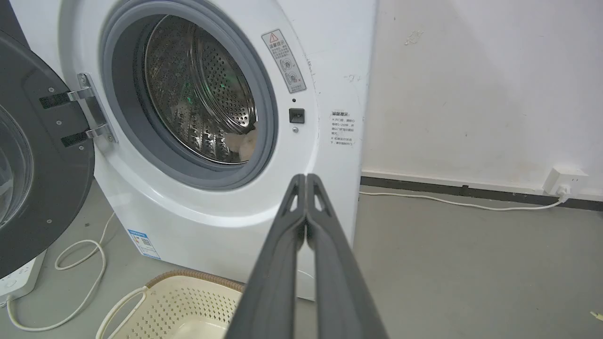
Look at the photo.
- Depth estimate for the spot at pixel (x=362, y=62), please.
- Roughly 26.3 centimeters from the viewpoint.
- Is the camera closer to the spot at pixel (x=130, y=76) than to the spot at pixel (x=426, y=15)?
- yes
- Work out which of the spot at pixel (x=174, y=243) and the spot at pixel (x=40, y=226) is closer to the camera.
- The spot at pixel (x=40, y=226), I think.
- Is the spot at pixel (x=427, y=126) nearer the camera than the spot at pixel (x=137, y=48) is?
- no
